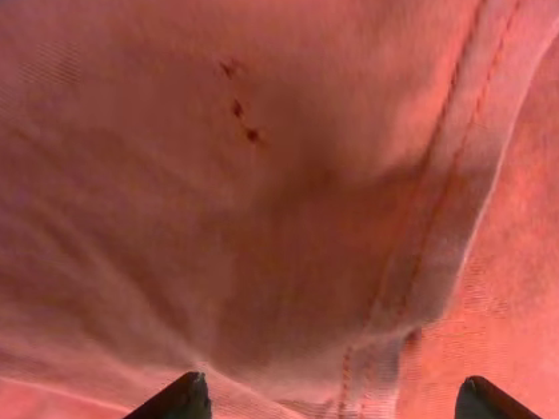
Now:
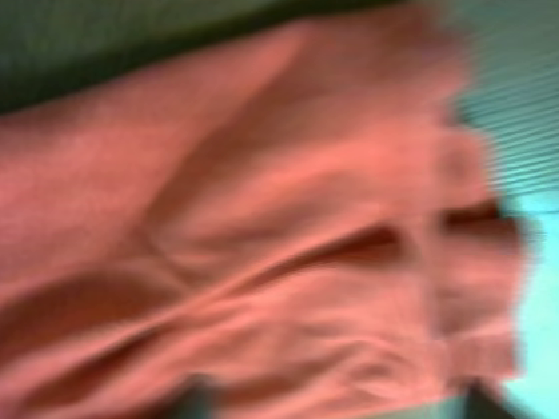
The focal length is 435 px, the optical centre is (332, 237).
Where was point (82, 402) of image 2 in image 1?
out of view
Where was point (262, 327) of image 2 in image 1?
out of view
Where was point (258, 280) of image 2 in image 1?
out of view
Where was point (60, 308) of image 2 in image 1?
out of view
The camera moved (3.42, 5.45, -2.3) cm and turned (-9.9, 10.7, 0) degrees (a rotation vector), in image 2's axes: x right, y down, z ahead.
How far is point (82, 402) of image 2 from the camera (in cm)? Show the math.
In image 1: out of view, so can't triangulate
Depth by eye: about 18.9 cm
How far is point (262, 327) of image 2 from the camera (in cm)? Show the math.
In image 1: out of view, so can't triangulate
Depth by eye: about 18.7 cm
